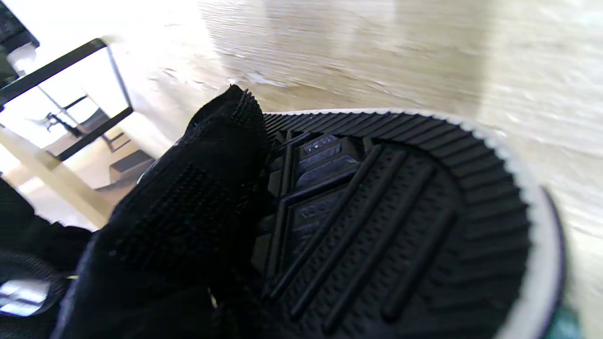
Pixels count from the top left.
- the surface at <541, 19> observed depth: 7.5 cm
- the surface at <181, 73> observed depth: 26.5 cm
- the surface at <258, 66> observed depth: 17.6 cm
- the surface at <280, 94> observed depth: 18.3 cm
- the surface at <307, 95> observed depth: 16.5 cm
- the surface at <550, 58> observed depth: 7.9 cm
